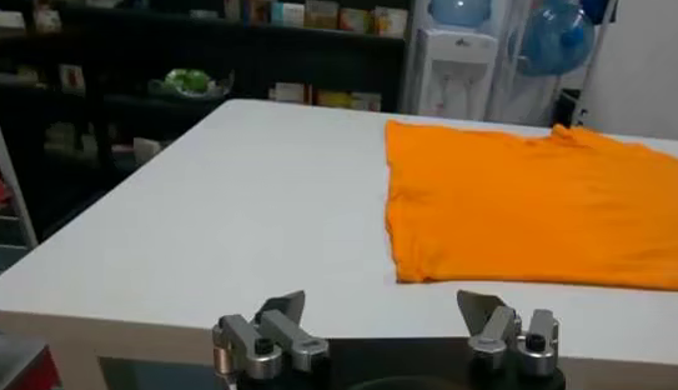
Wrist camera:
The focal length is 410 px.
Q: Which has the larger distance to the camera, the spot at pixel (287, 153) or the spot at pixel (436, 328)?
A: The spot at pixel (287, 153).
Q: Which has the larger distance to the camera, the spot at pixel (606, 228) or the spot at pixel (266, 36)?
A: The spot at pixel (266, 36).
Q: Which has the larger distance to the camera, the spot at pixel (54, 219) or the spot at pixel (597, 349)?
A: The spot at pixel (54, 219).
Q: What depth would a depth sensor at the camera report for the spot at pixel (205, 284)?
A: 33.1 cm.
